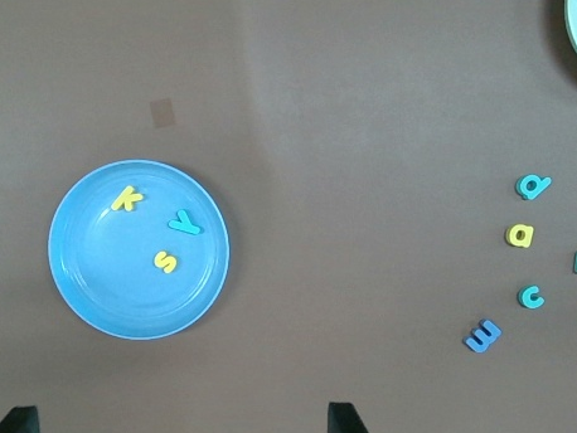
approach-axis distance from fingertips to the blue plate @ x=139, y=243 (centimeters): 39
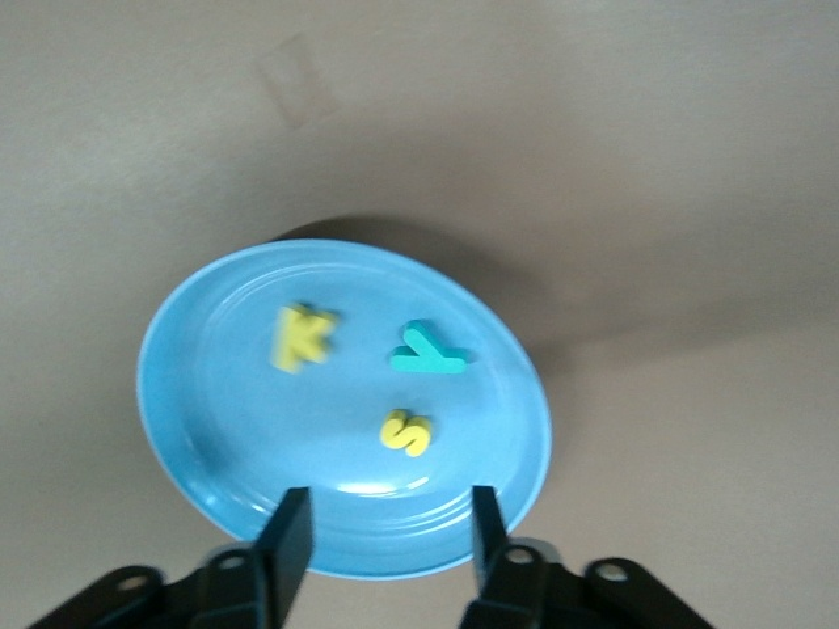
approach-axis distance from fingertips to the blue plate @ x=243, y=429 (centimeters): 10
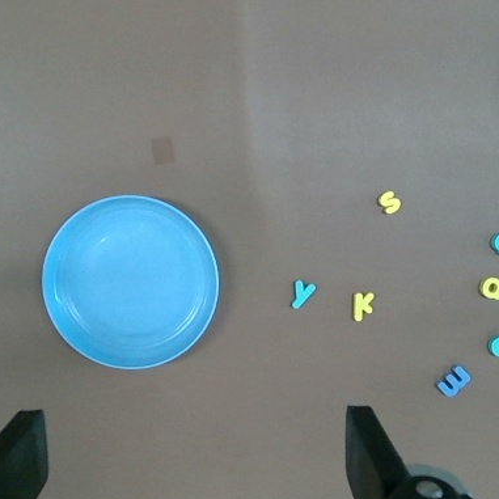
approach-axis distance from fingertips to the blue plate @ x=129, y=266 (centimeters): 42
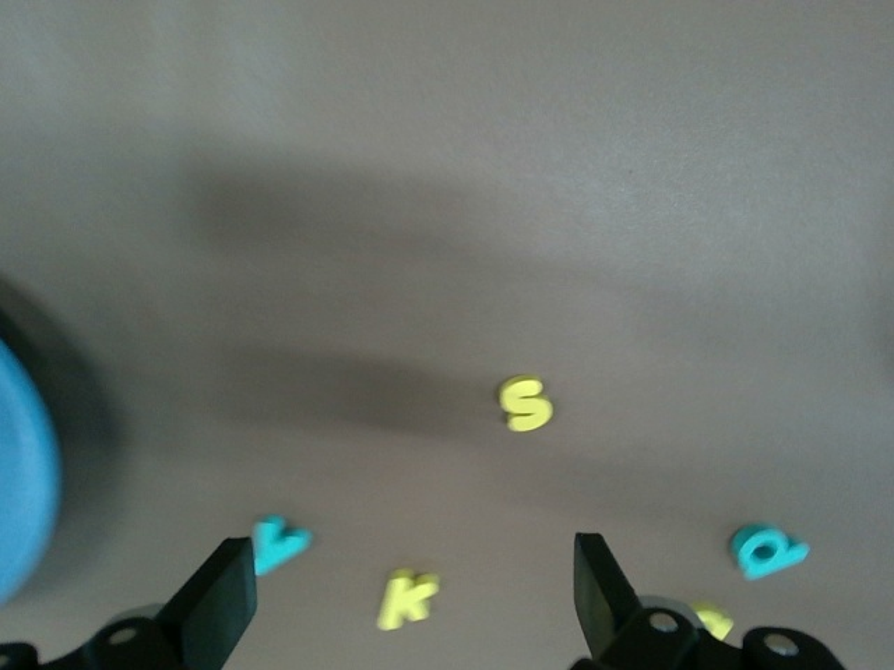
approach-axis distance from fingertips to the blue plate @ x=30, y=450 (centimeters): 9
